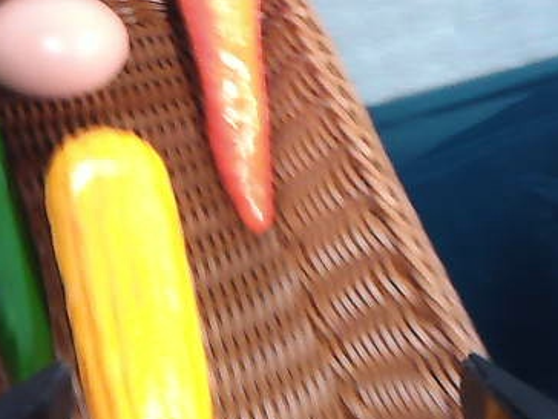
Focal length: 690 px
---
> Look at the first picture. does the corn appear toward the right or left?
Left.
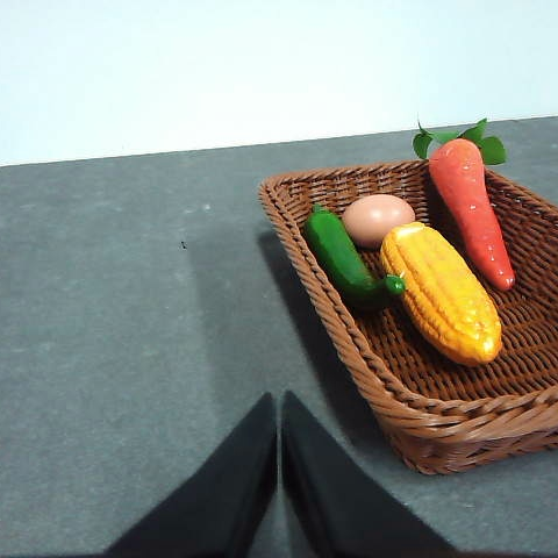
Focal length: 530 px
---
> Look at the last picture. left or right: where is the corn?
Right.
